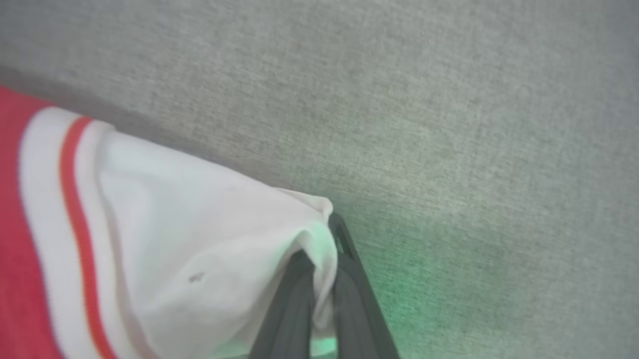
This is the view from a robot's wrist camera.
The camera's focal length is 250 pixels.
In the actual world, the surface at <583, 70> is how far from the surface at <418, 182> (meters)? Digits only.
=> 0.112
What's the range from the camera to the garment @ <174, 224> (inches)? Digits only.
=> 3.2
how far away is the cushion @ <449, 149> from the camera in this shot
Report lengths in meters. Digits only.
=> 0.105
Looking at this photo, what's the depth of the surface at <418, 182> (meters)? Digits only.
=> 0.103
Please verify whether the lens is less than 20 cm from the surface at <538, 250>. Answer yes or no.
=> Yes.
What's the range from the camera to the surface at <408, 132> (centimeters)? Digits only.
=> 10.3
